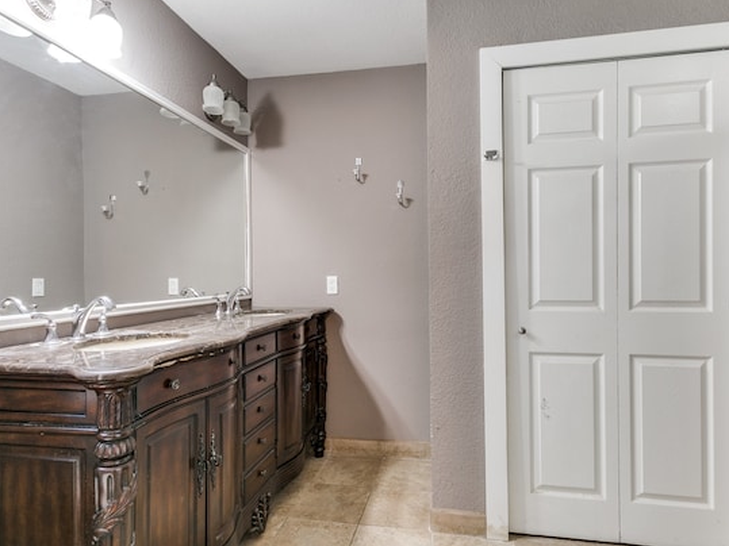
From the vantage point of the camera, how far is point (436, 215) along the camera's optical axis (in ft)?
6.00

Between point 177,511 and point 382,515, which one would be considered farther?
point 382,515

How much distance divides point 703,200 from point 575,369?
86cm

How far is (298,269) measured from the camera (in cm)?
280

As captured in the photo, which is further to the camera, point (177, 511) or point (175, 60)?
point (175, 60)

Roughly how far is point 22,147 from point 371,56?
1.90 meters

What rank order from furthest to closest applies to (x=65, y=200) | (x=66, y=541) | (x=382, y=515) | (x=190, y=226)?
(x=190, y=226) → (x=382, y=515) → (x=65, y=200) → (x=66, y=541)

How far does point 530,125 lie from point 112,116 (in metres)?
1.80

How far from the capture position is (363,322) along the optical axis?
2.71m

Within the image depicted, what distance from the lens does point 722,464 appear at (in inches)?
63.1

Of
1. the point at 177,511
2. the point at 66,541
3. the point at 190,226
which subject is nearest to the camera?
the point at 66,541

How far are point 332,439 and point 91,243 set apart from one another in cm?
184

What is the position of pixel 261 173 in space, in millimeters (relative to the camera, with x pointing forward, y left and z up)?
(2858, 707, 688)

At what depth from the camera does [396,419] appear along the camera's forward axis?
2.66m

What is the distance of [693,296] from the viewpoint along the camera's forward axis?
5.33 ft

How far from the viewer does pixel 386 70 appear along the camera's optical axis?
8.81 feet

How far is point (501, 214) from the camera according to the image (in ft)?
5.70

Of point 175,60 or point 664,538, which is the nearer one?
point 664,538

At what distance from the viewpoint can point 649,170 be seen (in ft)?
5.40

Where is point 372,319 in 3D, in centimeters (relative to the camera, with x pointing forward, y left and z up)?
(270, -6, -31)

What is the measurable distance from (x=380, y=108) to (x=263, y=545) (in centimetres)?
249

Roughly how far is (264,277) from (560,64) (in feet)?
6.90

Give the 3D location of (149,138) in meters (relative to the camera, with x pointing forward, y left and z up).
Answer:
(2.03, 1.05, 0.66)
